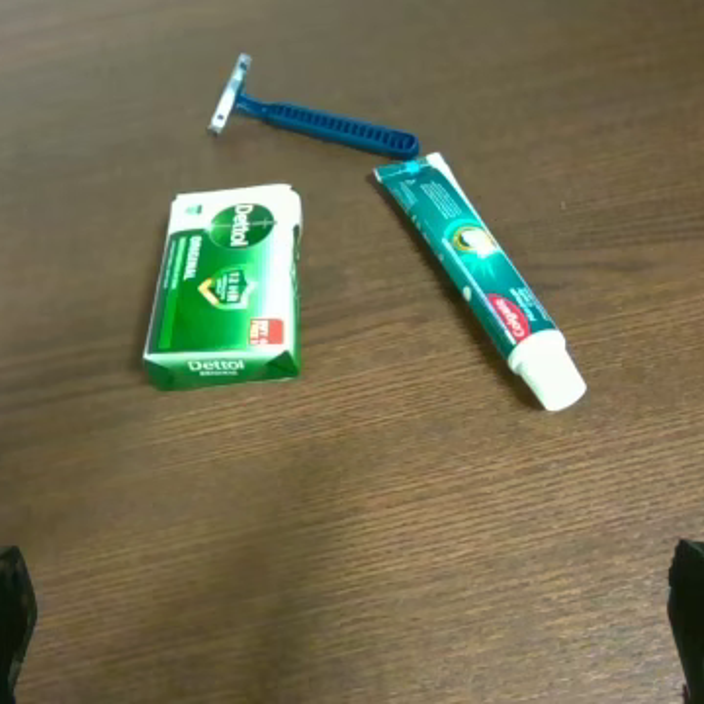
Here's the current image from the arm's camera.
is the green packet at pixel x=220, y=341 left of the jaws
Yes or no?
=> yes
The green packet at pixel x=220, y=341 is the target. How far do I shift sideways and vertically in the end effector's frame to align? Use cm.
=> 4.4 cm left and 2.4 cm down
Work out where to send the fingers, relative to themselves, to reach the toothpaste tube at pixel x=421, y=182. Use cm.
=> 3.8 cm right, 2.0 cm up and 22.7 cm forward
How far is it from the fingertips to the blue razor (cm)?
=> ~27.7 cm
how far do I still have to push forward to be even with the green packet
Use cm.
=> ~14.5 cm
